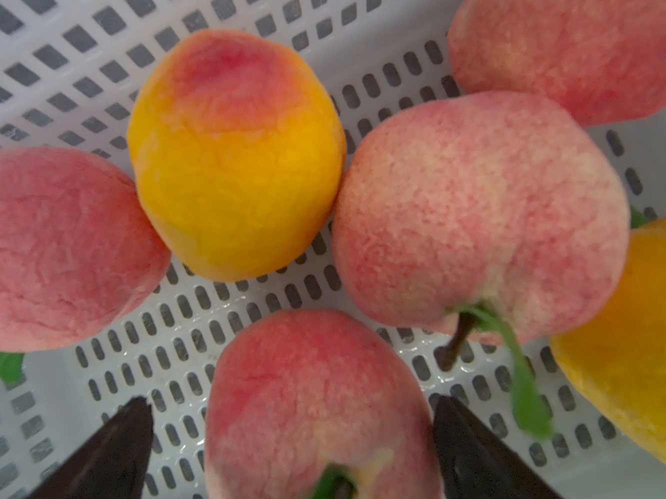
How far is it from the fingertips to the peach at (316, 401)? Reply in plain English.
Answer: Estimated at 1.7 centimetres.
